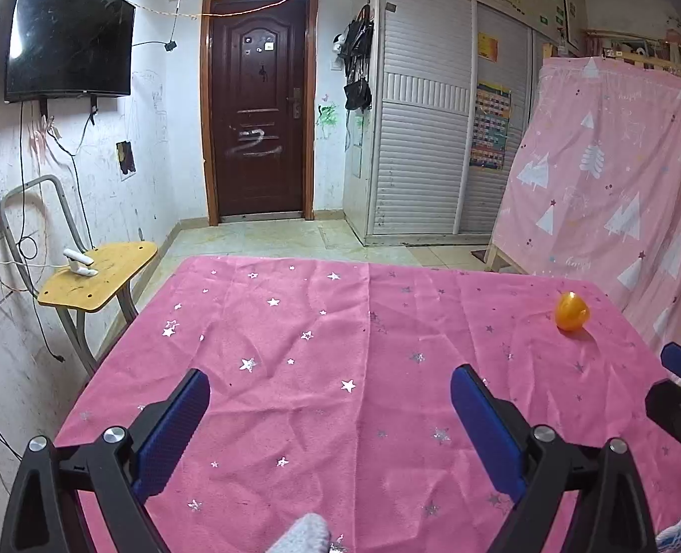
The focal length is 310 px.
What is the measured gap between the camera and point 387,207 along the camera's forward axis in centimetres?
208.6

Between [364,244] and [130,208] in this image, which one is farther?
[364,244]

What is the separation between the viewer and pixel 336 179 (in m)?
2.52

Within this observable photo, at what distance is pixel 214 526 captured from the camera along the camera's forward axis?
10.5 cm

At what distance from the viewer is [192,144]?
81.79 inches

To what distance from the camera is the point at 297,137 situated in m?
2.32

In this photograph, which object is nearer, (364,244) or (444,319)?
(444,319)

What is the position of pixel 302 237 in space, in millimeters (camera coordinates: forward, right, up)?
(2308, -286, 300)

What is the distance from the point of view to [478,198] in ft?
7.30

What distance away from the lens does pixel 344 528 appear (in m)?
0.11

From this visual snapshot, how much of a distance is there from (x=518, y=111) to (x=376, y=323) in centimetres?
257.9

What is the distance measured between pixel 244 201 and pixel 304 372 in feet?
8.21

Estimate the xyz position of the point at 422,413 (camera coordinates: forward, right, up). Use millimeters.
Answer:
(180, 54, -88)

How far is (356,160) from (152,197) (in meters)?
1.47

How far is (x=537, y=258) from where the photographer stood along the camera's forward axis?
1392 mm

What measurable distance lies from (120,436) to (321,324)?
200mm

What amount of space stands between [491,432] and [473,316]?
0.22 meters

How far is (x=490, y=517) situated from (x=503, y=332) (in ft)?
0.58

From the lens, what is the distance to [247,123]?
216.6 cm

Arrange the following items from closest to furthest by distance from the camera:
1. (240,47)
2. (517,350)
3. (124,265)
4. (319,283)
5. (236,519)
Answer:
(236,519) < (517,350) < (319,283) < (124,265) < (240,47)

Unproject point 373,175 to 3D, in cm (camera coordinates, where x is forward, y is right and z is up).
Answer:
(194.3, 22.3, 66.5)

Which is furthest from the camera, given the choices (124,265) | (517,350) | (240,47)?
(240,47)

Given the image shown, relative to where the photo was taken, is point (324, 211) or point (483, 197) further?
point (324, 211)
